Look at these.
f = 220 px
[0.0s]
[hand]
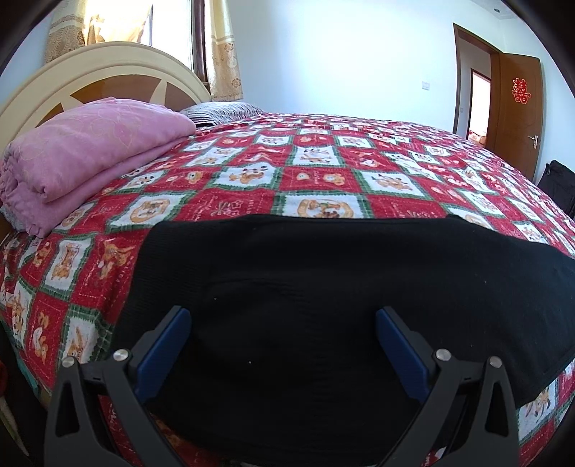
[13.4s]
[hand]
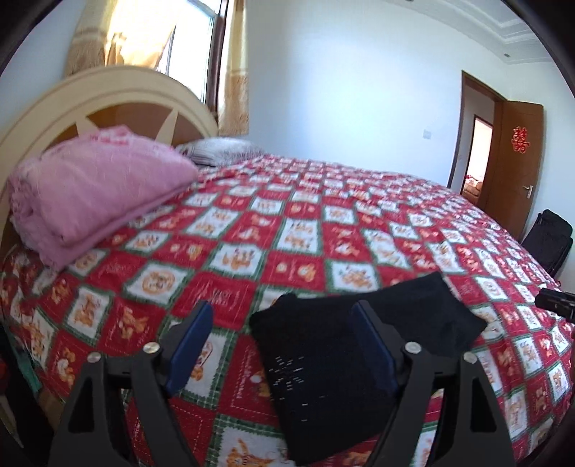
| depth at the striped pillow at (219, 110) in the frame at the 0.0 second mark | 93.6 cm |
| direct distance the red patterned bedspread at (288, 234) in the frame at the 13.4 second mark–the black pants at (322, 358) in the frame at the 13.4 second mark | 29.6 cm |
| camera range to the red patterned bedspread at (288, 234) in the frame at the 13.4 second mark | 45.3 cm |
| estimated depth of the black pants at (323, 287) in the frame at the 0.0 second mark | 11.3 cm |
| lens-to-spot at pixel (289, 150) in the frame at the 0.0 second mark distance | 40.0 cm |
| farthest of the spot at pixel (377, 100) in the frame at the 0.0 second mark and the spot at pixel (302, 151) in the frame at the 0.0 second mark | the spot at pixel (377, 100) in the frame at the 0.0 second mark |
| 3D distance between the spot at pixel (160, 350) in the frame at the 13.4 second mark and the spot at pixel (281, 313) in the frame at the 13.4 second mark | 16.3 cm |
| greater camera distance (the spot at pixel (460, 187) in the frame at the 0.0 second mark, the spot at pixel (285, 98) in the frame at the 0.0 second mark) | the spot at pixel (285, 98) in the frame at the 0.0 second mark |
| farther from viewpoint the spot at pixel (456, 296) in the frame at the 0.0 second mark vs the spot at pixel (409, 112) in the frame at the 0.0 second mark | the spot at pixel (409, 112) in the frame at the 0.0 second mark |
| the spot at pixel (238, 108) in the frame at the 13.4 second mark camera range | 153.6 cm |
